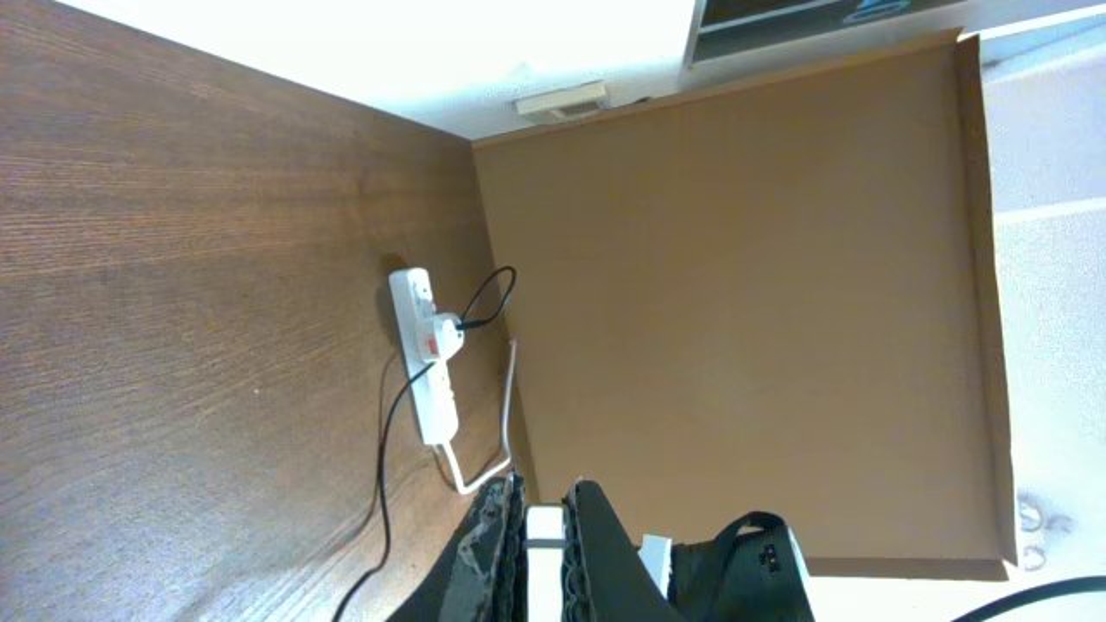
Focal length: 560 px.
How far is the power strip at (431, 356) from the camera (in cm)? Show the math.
Actual size ≈ 20.5 cm
Edges: (415, 269), (448, 440)
Apparent size = √((448 − 415)² + (440 − 269)²) = 174 px
Distance from the camera = focal length × actual size ÷ apparent size = 560 × 20.5 ÷ 174 = 66.0 cm
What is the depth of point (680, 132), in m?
0.921
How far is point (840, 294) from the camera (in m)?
0.905
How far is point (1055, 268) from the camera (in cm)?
220.8
